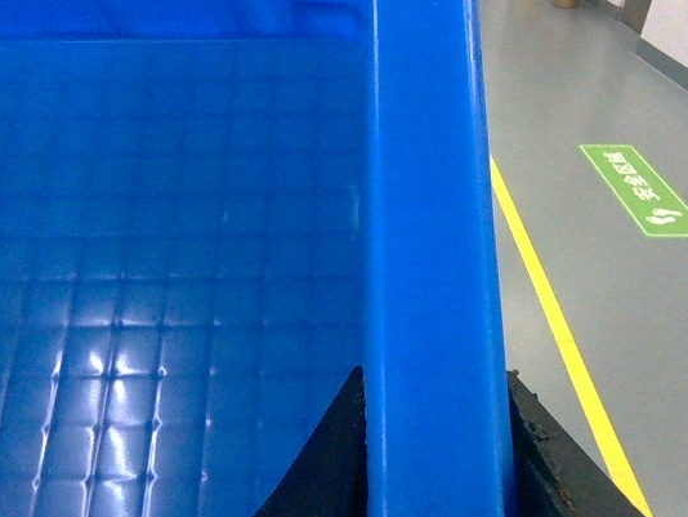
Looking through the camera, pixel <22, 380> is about 23.0 cm away.
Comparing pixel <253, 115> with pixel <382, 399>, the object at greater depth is pixel <253, 115>.
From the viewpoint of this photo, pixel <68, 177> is 25.7 cm away.
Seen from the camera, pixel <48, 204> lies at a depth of 25.4 cm.
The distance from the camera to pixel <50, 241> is 24.9 cm.
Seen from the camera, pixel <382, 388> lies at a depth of 6.9 cm.
